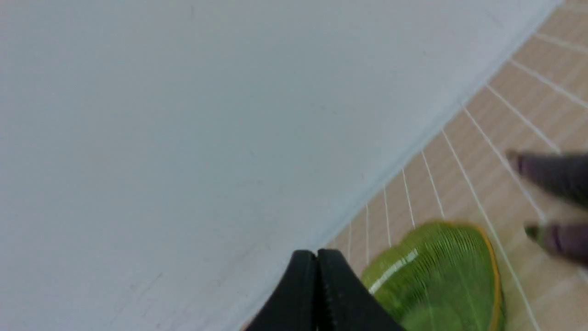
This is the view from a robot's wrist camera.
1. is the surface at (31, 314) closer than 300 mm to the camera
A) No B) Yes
A)
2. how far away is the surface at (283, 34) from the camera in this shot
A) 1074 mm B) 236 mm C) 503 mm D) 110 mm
C)
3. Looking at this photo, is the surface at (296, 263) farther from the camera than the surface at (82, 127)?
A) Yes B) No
B)
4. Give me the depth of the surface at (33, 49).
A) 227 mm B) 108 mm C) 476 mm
C)
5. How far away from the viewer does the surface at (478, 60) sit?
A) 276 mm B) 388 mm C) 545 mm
C)
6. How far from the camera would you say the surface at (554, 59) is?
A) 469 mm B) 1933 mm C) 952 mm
A)
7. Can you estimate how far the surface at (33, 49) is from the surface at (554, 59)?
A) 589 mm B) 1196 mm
A)
